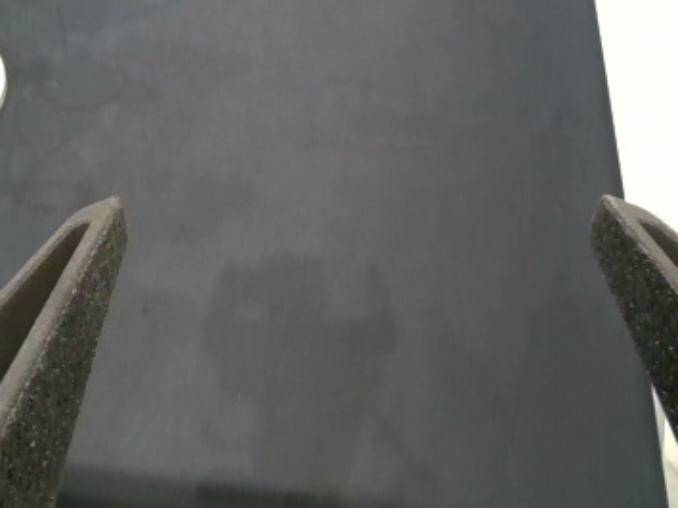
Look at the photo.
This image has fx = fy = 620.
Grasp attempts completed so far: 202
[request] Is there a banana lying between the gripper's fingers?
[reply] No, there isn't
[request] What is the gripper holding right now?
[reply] The gripper isn't holding anything.
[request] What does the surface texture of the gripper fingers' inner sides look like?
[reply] They look rough and dark, with lots of tiny pale and colored speckles.
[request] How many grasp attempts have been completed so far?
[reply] 202 grasp attempts
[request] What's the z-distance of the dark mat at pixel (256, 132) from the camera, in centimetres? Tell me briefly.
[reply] About 49.3 cm.
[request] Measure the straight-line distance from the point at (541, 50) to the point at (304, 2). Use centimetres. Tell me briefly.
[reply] I get 22.4 cm.
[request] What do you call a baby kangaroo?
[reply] A joey
